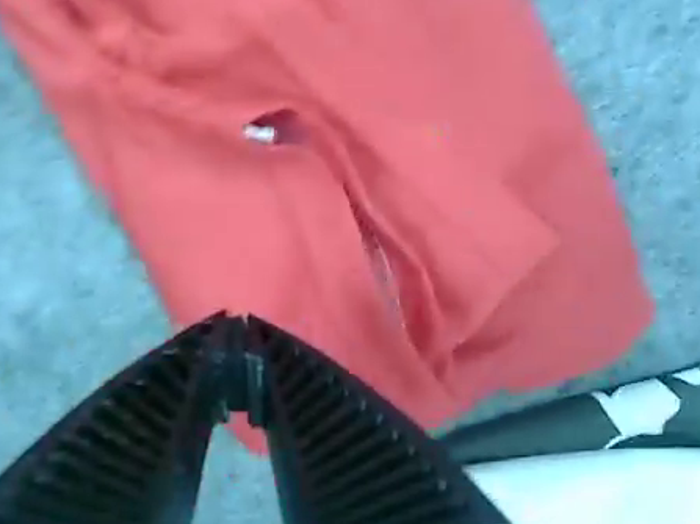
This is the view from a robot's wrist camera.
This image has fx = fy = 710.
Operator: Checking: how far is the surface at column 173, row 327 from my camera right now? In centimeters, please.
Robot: around 21.9 centimeters
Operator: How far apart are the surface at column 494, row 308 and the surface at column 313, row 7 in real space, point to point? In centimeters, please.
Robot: around 10.8 centimeters
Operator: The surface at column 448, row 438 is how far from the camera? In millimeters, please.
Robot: around 248 millimeters
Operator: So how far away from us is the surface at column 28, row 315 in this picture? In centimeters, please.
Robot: around 21.1 centimeters
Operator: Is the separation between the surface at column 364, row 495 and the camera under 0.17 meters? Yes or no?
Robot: yes
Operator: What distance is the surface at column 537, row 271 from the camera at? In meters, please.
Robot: around 0.227 meters
